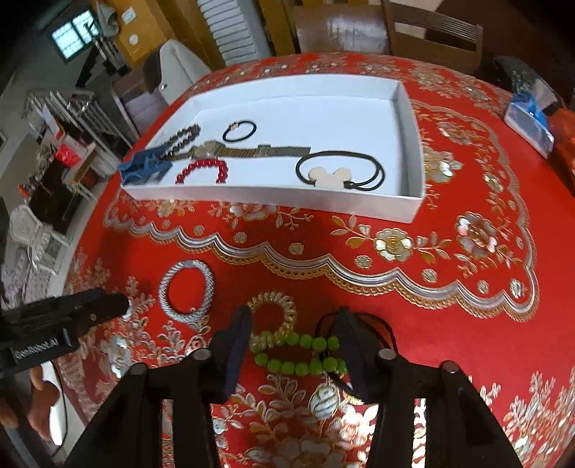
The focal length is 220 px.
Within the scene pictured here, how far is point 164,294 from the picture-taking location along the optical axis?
0.178 metres

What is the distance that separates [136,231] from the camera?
0.224 metres

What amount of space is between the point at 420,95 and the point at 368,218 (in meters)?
0.259

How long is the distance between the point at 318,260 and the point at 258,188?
0.072m

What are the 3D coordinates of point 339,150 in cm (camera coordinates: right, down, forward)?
(4.9, -10.3, 19.7)

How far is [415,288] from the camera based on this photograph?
0.451 ft

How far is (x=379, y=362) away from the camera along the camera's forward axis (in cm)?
7.3

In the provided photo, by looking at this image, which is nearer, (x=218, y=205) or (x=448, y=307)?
(x=448, y=307)

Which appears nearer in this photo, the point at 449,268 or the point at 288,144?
the point at 449,268

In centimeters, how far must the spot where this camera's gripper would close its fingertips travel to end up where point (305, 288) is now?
3.1

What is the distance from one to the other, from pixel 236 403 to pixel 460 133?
365 millimetres

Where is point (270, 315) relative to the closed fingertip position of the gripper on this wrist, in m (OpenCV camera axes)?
(-0.015, 0.005, 0.021)

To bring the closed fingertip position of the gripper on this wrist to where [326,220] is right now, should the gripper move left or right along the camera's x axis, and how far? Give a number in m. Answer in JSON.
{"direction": "right", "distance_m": 0.028}

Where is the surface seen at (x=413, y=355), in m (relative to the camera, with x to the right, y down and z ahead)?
(0.082, 0.066, 0.121)

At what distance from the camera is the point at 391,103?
220mm

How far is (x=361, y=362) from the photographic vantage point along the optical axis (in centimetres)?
7.6

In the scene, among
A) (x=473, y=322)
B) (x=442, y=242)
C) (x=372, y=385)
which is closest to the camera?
(x=372, y=385)

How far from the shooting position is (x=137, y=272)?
198 millimetres

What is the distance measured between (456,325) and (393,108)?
0.255 m

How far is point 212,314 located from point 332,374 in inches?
3.94

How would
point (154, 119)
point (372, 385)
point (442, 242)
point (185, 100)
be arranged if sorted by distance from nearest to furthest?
1. point (372, 385)
2. point (442, 242)
3. point (185, 100)
4. point (154, 119)

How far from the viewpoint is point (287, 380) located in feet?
0.435

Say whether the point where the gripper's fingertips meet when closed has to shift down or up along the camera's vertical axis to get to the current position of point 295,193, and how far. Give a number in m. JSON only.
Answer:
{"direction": "up", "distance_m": 0.083}

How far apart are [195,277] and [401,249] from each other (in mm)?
168

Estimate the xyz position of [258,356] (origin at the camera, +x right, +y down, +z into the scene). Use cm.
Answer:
(-2.1, 6.7, 13.6)

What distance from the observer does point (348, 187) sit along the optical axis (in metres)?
0.174
